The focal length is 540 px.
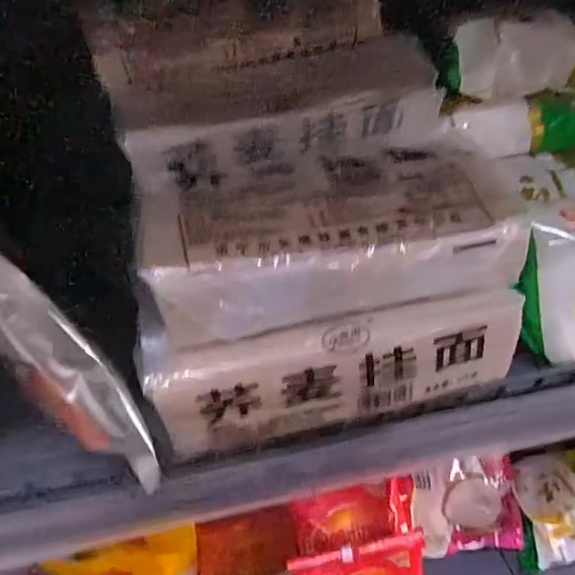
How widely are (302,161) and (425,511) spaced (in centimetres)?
56.5

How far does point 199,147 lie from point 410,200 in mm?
154

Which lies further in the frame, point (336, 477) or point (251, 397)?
point (336, 477)

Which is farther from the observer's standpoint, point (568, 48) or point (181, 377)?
point (568, 48)

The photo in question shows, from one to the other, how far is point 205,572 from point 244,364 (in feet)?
1.533

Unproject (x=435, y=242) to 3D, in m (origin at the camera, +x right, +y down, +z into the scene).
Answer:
(0.090, -0.028, 0.330)

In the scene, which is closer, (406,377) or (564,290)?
(406,377)

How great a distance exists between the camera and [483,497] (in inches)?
29.01

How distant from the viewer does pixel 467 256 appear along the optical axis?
33.4 centimetres

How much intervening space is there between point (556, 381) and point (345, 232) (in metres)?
0.213

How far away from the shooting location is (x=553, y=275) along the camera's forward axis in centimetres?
39.5

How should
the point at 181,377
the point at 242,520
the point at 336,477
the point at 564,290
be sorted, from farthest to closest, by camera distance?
the point at 242,520, the point at 336,477, the point at 564,290, the point at 181,377

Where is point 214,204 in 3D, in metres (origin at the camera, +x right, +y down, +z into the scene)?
(-0.045, -0.052, 0.338)

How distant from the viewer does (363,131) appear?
0.412 metres

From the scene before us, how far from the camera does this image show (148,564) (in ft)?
1.878

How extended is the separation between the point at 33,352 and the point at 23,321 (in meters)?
0.017

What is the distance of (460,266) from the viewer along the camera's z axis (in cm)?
33.4

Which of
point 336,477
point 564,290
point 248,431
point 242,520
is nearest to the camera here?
point 248,431

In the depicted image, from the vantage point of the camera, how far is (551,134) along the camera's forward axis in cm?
49.2

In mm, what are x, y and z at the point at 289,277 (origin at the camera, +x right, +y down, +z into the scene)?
(1, -6, 314)

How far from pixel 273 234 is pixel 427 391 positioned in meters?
0.152

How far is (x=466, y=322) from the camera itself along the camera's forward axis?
345 millimetres

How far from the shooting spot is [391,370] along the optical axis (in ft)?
1.131
